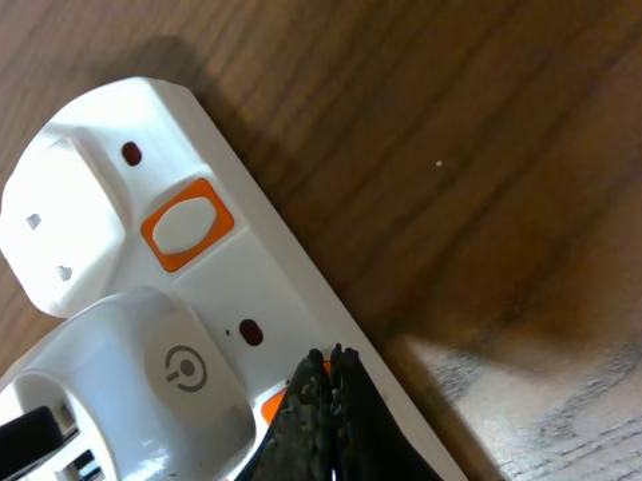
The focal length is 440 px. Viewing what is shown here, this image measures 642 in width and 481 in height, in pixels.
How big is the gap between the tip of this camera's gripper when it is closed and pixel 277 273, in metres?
0.030

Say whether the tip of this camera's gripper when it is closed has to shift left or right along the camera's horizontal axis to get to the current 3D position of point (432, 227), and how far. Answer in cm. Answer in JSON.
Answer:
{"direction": "right", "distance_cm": 2.9}

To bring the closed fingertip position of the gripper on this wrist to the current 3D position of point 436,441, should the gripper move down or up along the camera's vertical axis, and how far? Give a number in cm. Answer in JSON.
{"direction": "down", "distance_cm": 1.7}

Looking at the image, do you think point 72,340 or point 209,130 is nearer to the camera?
point 72,340

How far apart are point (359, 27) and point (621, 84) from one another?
6.0cm

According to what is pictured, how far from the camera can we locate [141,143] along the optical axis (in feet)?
0.363

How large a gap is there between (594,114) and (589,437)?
7.3 centimetres

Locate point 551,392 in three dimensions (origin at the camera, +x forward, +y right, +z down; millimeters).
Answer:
(103, 54, 36)

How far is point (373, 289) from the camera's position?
0.382ft

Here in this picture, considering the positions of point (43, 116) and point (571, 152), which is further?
point (43, 116)

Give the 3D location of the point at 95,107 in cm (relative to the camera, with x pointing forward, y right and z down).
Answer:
(11.3, -6.0, -3.5)

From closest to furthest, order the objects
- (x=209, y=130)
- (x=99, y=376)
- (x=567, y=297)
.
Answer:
(x=99, y=376) < (x=567, y=297) < (x=209, y=130)

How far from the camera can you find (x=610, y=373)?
0.319ft

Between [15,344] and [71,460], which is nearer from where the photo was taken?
[71,460]

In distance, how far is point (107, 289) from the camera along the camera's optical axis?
0.117 m

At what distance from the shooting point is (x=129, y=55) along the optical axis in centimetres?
13.9

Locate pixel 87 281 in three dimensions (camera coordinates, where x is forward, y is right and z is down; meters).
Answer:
(0.119, -0.065, 0.011)

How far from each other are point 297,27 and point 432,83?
0.040 m

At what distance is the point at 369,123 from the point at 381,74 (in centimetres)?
1.2

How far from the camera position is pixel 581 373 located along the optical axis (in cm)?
10.0

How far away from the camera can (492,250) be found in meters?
0.103

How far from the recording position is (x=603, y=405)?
9.9 cm

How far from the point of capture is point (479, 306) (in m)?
0.106

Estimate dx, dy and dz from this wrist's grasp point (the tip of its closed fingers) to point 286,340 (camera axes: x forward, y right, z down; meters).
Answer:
(0.009, -0.007, -0.011)

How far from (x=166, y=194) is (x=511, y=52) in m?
0.088

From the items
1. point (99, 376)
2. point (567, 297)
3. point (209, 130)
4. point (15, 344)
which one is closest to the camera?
point (99, 376)

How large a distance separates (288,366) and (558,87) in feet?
0.286
